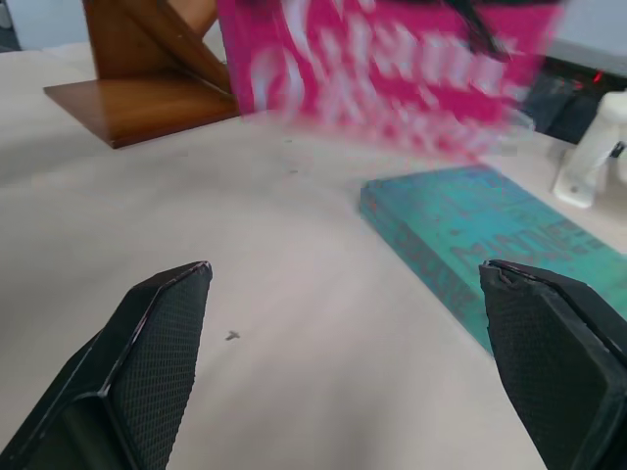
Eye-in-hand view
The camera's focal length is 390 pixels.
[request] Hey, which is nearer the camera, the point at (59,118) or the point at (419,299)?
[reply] point at (419,299)
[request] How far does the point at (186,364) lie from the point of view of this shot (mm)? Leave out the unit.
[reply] 83
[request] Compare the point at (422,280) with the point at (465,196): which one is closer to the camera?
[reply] point at (422,280)
